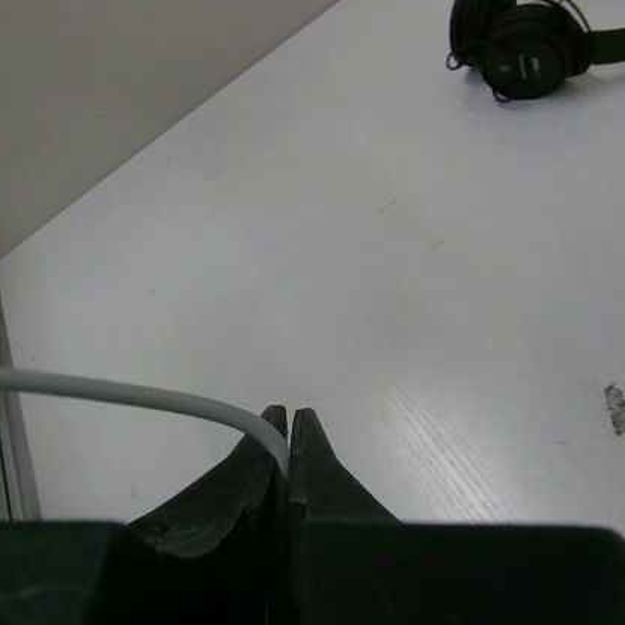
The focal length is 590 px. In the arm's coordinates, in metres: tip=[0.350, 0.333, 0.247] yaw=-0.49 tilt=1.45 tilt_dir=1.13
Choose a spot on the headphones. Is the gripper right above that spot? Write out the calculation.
Headphones: at (529, 47)
Spot straight below the gripper: (460, 587)
Gap right in the image ≈ 0.110 m
Gap up in the image ≈ 0.363 m
Image right, in the arm's axes = (cos(yaw), sin(yaw)) = (cos(-0.49), sin(-0.49)) = (0.882, -0.471)
Image up, in the arm's axes = (-sin(yaw), cos(yaw)) = (0.471, 0.882)
Move = gap right × image right + gap up × image up = 0.110 × (0.882, -0.471) + 0.363 × (0.471, 0.882) = (0.268, 0.268) m
Target = tip + move = (0.350, 0.333) + (0.268, 0.268) = (0.618, 0.601) m
Distance to move = √(0.268² + 0.268²) = 0.379 m
Lined up (within 0.02 m)? 0.379 ≥ 0.02, so no
